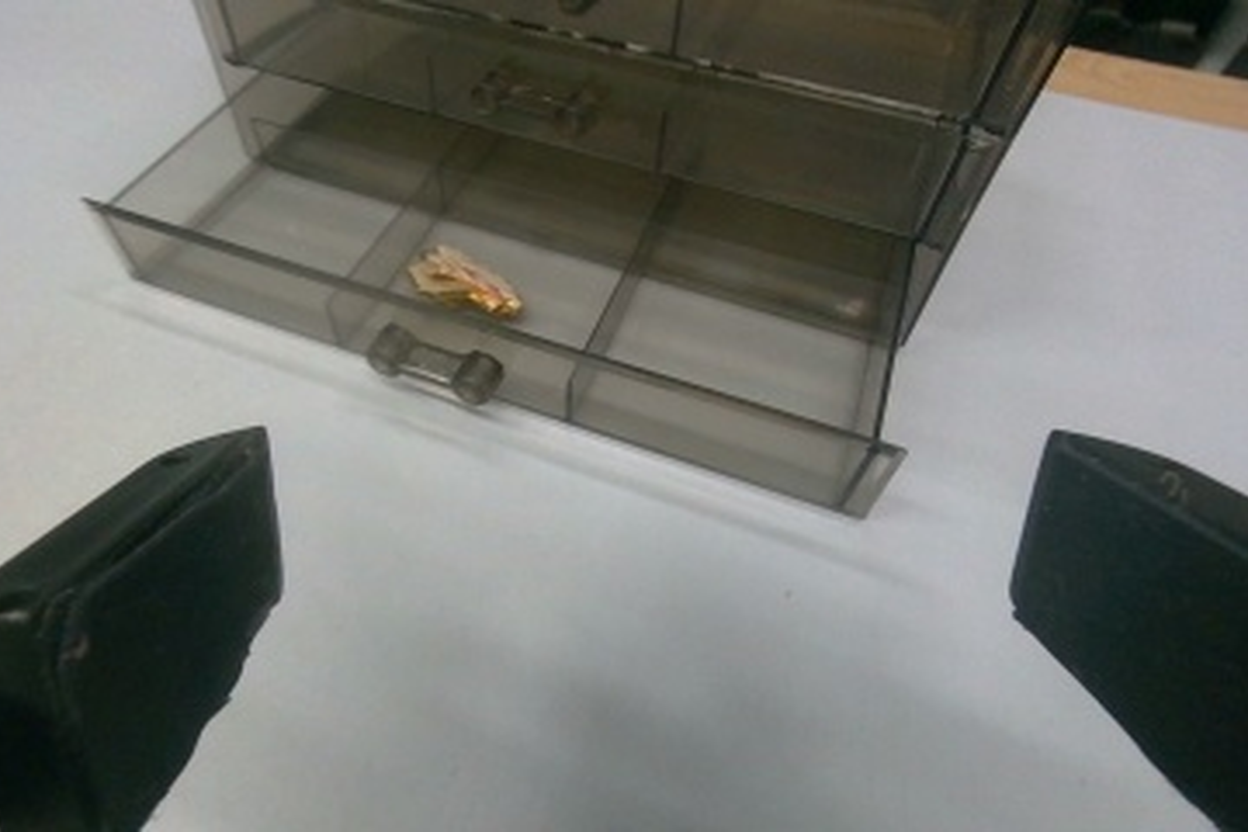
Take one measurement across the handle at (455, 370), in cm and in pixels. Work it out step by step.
Physical span ≈ 3.4 cm
Edge pixels: (377, 343), (498, 385)
Span in pixels = √((498 - 377)² + (385 - 343)²) = 128 px
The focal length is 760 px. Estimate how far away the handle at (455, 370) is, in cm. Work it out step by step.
Depth = focal length · physical span / span in pixels = 760 · 3.4 / 128 = 20.2 cm
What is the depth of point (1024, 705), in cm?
16.1
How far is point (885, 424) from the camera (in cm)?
20.6
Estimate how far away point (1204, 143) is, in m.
0.292
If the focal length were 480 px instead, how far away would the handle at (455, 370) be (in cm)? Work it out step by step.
Depth = focal length · physical span / span in pixels = 480 · 3.4 / 128 = 12.8 cm
